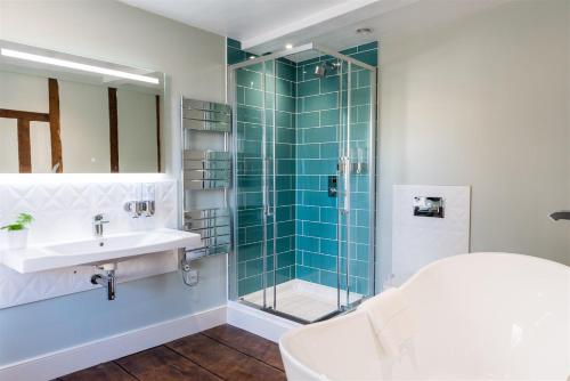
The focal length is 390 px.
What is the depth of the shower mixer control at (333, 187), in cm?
361.1
